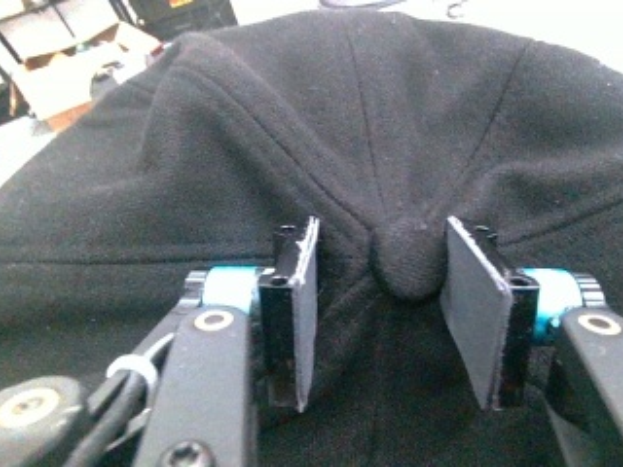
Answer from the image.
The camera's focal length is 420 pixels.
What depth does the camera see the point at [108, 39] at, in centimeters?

around 221.3 cm

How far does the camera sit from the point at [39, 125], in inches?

around 91.4 in

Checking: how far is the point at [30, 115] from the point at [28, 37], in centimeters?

around 44.5 cm

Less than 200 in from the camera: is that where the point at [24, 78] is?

yes

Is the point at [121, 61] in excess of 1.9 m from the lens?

no

